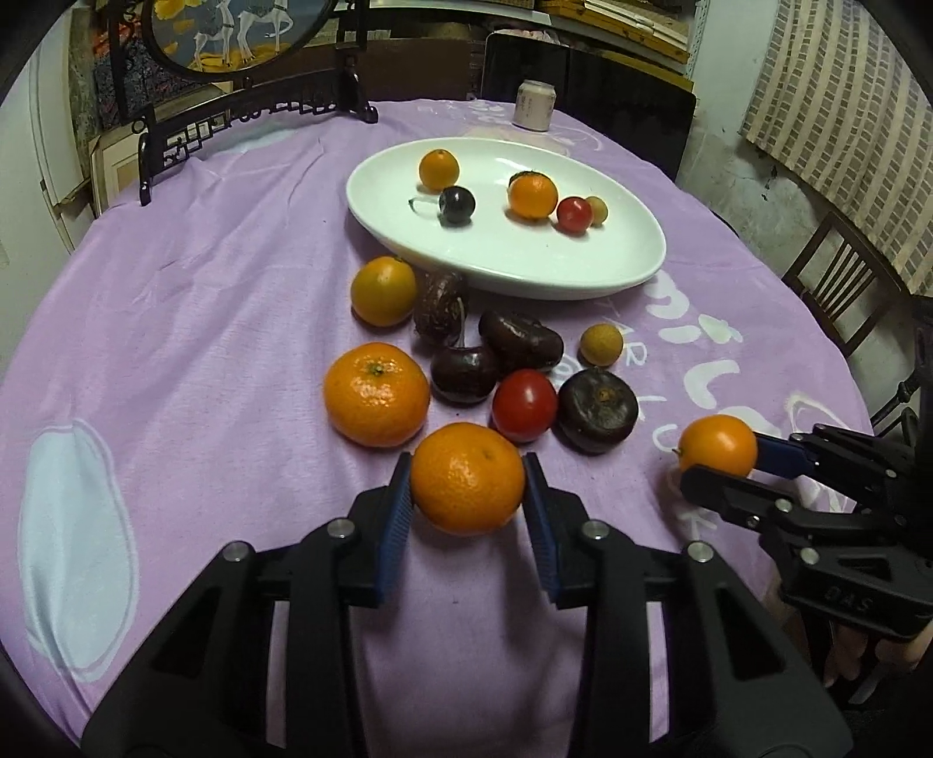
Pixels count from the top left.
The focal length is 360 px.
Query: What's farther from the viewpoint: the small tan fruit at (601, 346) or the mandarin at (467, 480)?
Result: the small tan fruit
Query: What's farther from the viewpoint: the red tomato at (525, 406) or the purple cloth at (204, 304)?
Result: the purple cloth
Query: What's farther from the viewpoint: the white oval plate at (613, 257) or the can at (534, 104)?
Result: the can
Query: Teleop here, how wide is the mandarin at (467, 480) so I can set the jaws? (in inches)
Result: approx. 1.4 inches
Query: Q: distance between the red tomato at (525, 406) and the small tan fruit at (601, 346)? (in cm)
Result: approx. 6.8 centimeters
